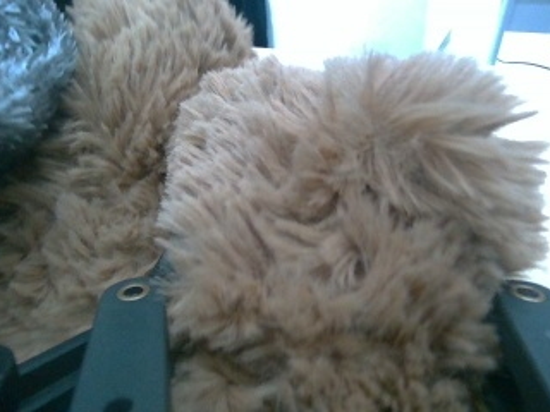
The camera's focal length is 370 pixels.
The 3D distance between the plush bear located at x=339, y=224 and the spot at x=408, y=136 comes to 23 mm.
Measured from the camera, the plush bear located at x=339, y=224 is 78 mm away.
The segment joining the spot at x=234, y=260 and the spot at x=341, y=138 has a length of 35 mm.
